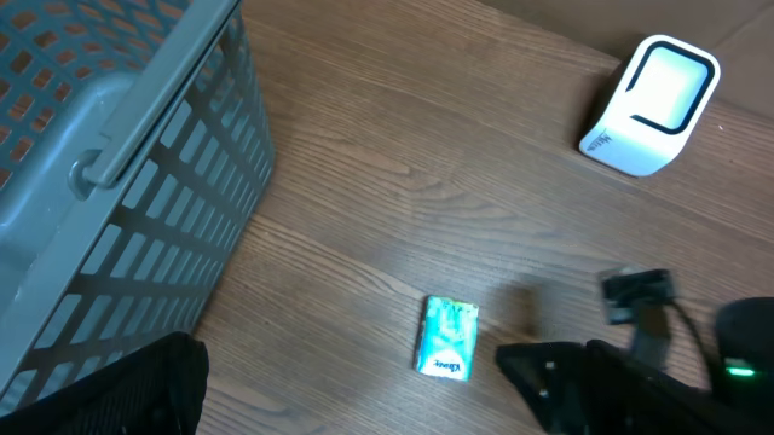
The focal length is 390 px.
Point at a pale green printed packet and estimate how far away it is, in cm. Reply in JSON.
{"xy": [448, 338], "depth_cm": 38.4}
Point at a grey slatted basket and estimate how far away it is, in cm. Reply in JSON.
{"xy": [138, 150], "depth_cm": 16.2}
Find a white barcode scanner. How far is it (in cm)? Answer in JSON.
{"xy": [665, 82], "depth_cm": 40.8}
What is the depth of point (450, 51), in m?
0.495
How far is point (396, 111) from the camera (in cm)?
47.1
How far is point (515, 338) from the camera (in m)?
0.414
